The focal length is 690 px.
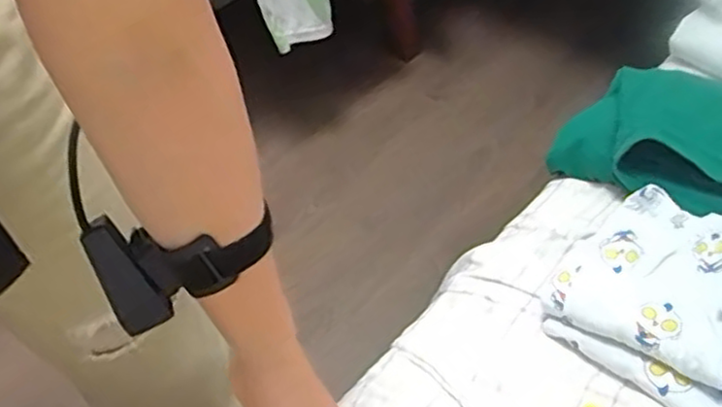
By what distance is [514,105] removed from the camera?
1.607 meters

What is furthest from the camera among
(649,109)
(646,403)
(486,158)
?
(486,158)

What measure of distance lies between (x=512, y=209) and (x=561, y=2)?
0.573 meters

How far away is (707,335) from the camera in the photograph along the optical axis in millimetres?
484

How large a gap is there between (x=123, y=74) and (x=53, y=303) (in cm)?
27.8

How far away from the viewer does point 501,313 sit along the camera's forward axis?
58.8 centimetres

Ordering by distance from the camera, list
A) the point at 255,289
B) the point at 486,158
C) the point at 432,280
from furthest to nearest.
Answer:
the point at 486,158 > the point at 432,280 > the point at 255,289

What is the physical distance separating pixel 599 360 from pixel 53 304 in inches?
16.54

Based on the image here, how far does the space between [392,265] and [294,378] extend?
2.693ft

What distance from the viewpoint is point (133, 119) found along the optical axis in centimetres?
35.2

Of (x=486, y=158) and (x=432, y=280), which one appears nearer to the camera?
(x=432, y=280)

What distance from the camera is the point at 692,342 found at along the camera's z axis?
48.6 centimetres

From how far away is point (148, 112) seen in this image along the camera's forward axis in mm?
350

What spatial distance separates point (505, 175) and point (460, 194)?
0.102 metres

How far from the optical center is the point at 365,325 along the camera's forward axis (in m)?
1.200

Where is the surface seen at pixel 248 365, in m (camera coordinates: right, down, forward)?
(-0.070, 0.103, 0.450)

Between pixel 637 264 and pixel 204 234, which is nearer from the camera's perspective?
pixel 204 234

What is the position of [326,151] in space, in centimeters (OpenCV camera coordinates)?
(-7.1, -11.1, 147.8)

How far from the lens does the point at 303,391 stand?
45.2cm

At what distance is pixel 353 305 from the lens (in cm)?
122.4

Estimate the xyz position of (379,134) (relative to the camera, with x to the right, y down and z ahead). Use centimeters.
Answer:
(4.3, -15.4, 154.5)

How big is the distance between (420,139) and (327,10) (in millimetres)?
394

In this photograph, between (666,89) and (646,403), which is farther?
(666,89)
